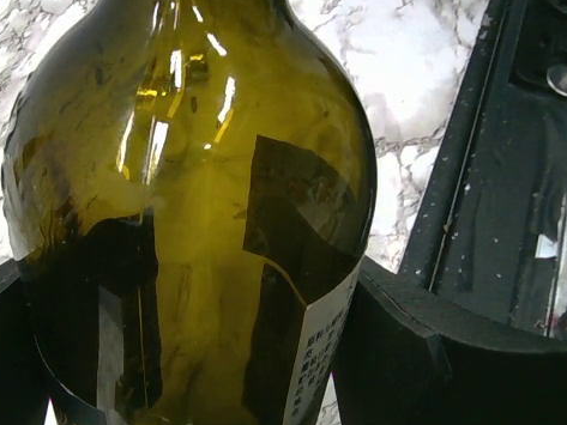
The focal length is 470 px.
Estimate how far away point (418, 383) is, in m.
0.072
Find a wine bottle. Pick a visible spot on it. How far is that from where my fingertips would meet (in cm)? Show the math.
Where the fingertips would meet: pixel (194, 243), depth ≈ 14.9 cm
Wine bottle: pixel (189, 177), depth ≈ 6.8 cm
Forward = object depth − fingertip depth = 6.8 − 14.9 = -8.1 cm
Right of the fingertips ≈ 0.3 cm
Down from the fingertips ≈ -2.0 cm
Total distance = √(forward² + right² + down²) = √((-8.1)² + 0.3² + (-2.0)²) = 8.3 cm
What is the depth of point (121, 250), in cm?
7.1
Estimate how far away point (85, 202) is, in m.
0.072
